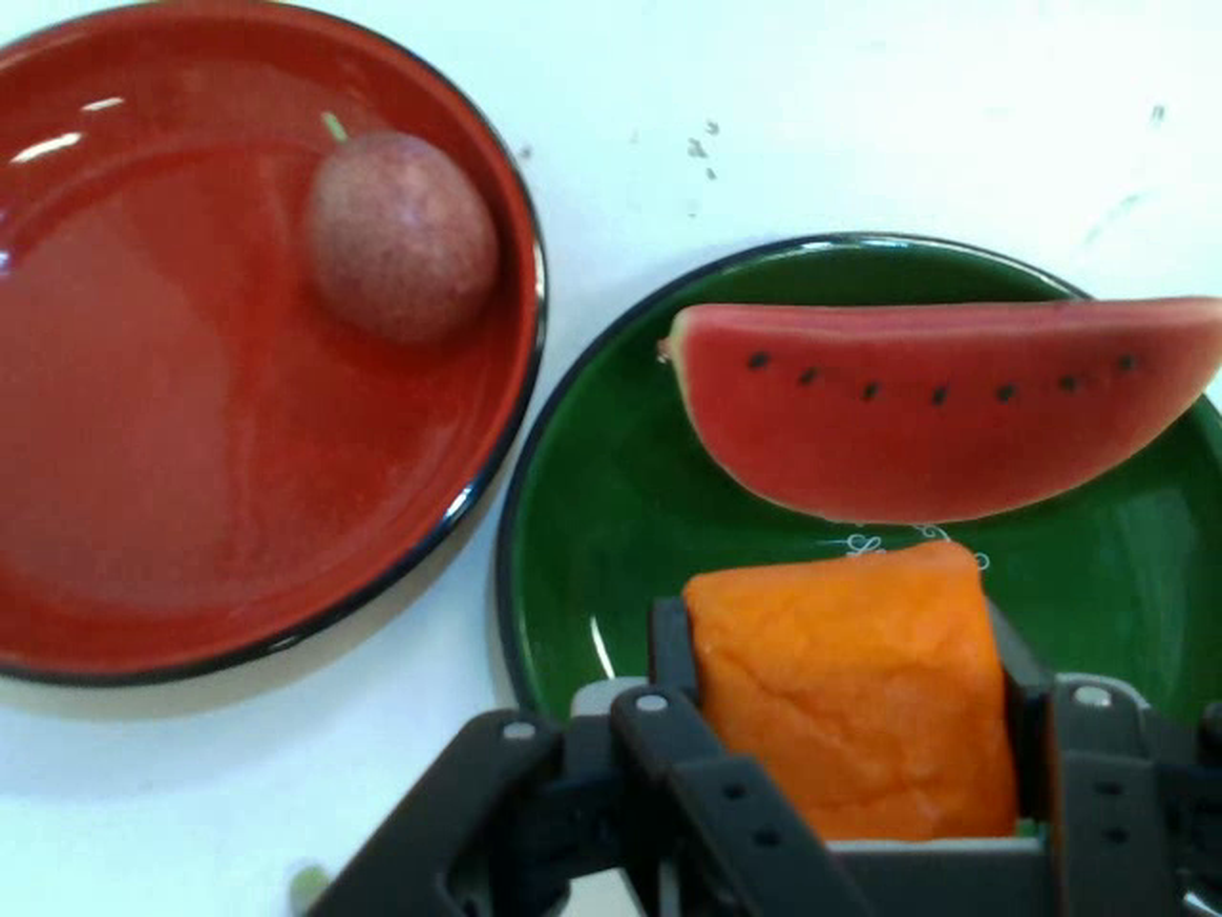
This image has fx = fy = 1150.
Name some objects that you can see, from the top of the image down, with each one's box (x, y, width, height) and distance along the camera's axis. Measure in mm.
- red plate: [0, 2, 544, 680]; 378 mm
- brown round fruit: [307, 132, 191, 212]; 348 mm
- green plate: [496, 235, 726, 487]; 361 mm
- watermelon slice: [663, 298, 559, 225]; 319 mm

